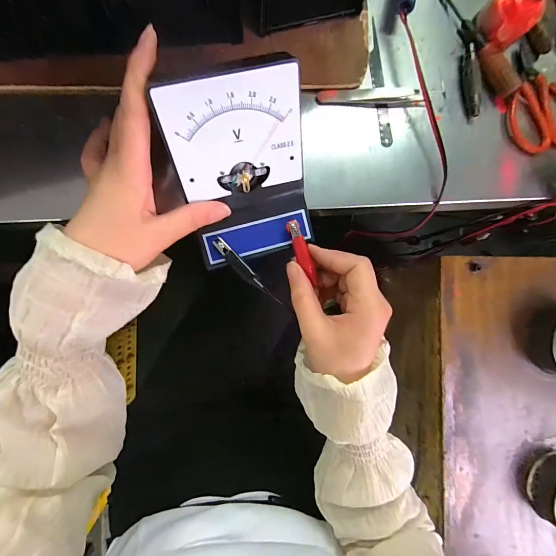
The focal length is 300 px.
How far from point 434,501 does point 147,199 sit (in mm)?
536

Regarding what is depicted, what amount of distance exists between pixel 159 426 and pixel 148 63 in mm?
454

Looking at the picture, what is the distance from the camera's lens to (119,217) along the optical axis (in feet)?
0.643

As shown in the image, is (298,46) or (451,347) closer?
(298,46)

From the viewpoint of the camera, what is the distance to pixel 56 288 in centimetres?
19.2

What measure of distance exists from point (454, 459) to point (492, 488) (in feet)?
0.250

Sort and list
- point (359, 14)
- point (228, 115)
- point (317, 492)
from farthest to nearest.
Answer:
point (317, 492)
point (359, 14)
point (228, 115)

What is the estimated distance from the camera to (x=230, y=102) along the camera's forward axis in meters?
0.193

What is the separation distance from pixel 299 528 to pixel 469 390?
29.0 centimetres

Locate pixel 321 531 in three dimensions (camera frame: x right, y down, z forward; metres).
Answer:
(0.048, 0.280, 0.336)

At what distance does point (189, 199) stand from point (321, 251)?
11.1 cm

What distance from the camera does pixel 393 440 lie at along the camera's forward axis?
0.312 m

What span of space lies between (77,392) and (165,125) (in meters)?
0.204

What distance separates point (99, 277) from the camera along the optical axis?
7.67 inches

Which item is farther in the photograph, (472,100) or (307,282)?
(472,100)

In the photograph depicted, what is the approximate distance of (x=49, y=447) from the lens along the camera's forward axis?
0.747 ft

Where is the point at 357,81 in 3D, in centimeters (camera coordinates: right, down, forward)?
(7.3, -18.2, 28.1)

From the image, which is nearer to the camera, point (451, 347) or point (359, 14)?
point (359, 14)

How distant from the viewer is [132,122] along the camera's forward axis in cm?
18.7

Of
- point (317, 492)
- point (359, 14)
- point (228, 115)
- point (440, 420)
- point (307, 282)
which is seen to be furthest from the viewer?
point (440, 420)

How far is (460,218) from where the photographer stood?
1.538 ft

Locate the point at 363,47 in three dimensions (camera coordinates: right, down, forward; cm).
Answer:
(7.9, -21.3, 28.1)

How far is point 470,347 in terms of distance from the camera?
1.403 ft
